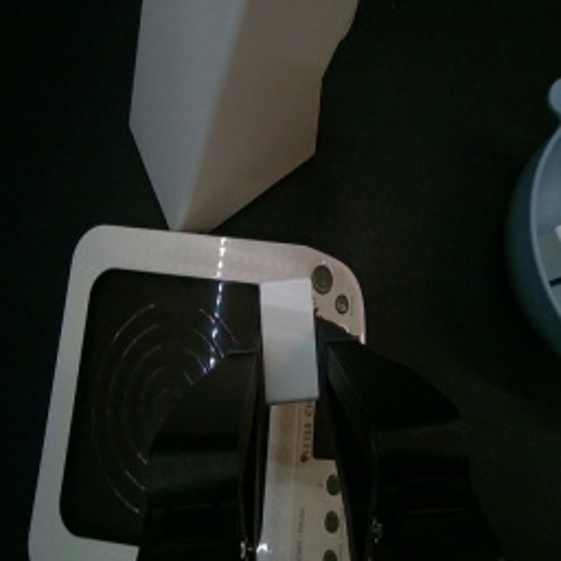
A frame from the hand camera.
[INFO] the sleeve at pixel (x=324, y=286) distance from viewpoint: no sleeve in this image
[INFO] the white-rimmed tray at pixel (x=93, y=329) observed depth: 0.210 meters
[INFO] distance from camera to the spot at (x=491, y=285): 0.229 meters
